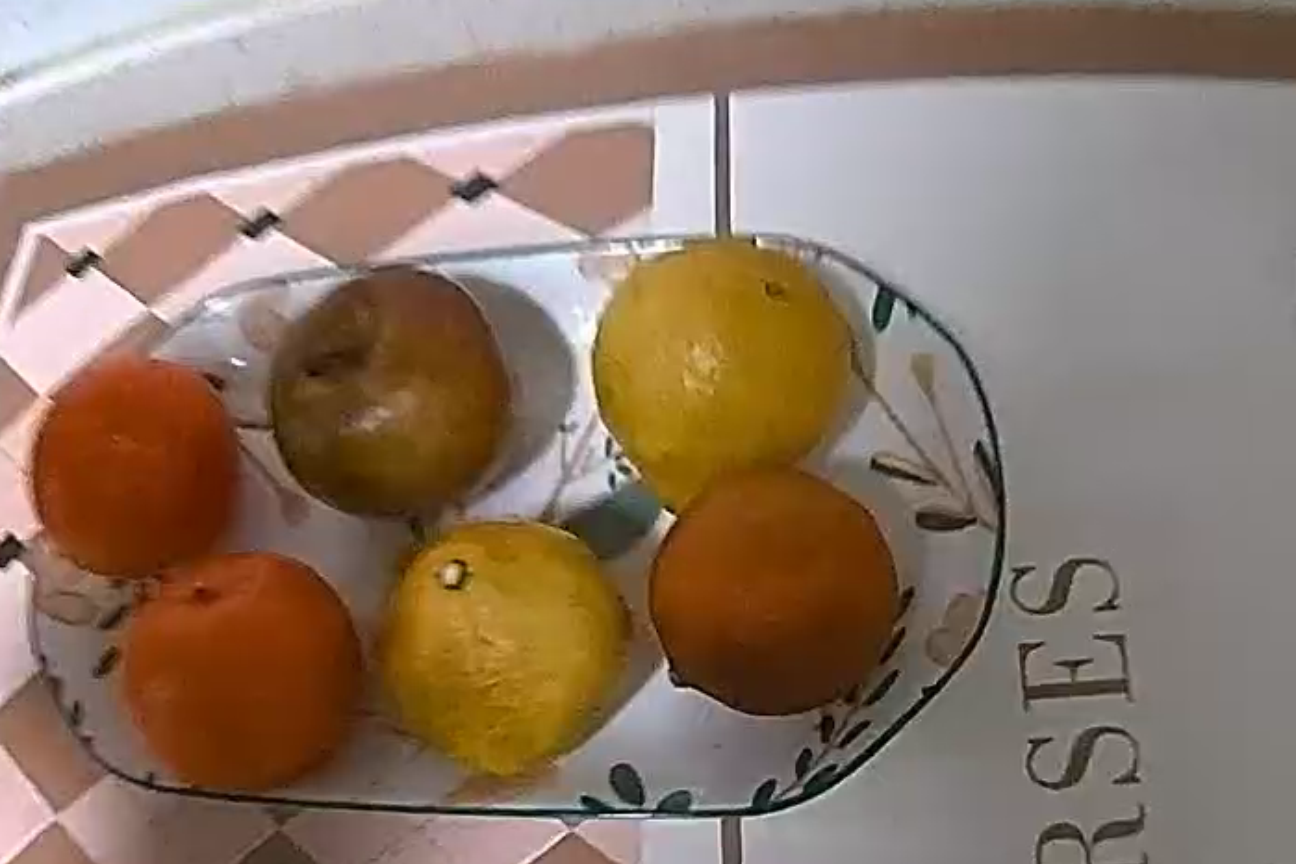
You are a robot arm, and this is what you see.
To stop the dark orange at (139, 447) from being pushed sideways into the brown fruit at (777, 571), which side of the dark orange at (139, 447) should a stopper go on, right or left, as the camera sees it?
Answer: right
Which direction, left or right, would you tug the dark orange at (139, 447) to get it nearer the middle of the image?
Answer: right
